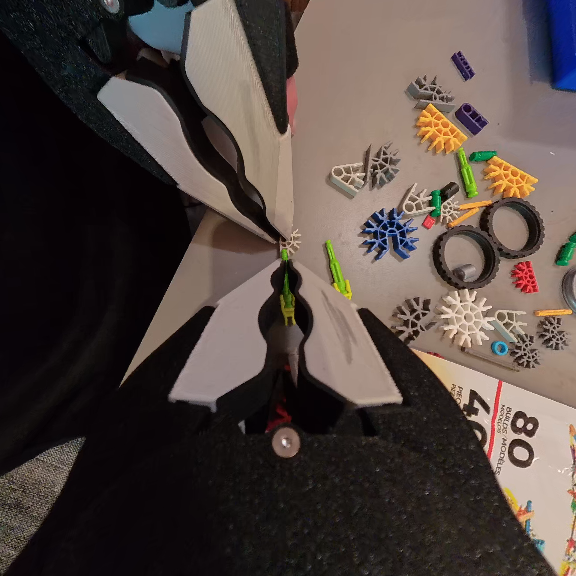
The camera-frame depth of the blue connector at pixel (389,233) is 16.2 cm.
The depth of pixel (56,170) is 12.3 cm.
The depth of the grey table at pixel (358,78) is 18.1 cm.
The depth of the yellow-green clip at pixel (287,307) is 15.0 cm.
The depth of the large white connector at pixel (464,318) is 16.6 cm.
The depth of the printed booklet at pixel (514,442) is 14.6 cm.
